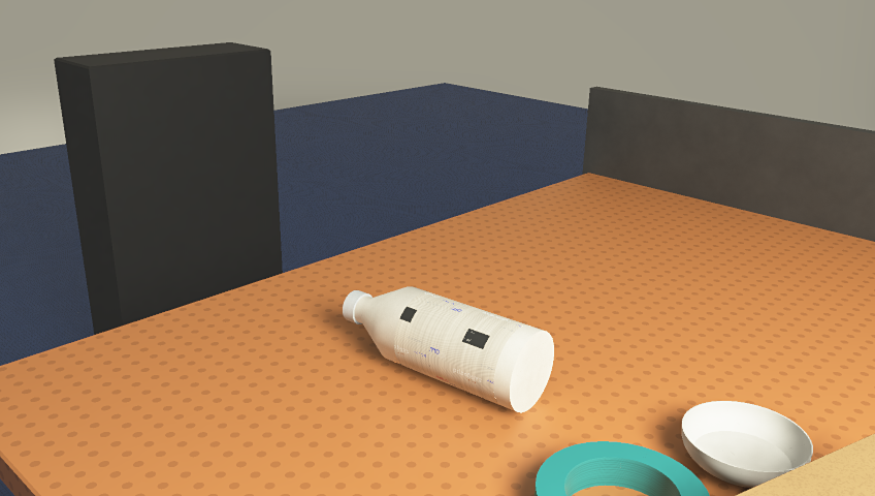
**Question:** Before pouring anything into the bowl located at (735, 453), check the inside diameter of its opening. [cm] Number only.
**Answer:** 8.9

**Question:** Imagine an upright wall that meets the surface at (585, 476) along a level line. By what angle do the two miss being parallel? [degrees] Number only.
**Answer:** 0

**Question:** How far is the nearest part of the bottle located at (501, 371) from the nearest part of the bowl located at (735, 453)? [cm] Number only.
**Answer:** 11.7

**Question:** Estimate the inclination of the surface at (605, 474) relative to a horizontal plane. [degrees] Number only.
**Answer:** 90

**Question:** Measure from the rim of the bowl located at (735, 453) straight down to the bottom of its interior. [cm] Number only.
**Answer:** 2.1

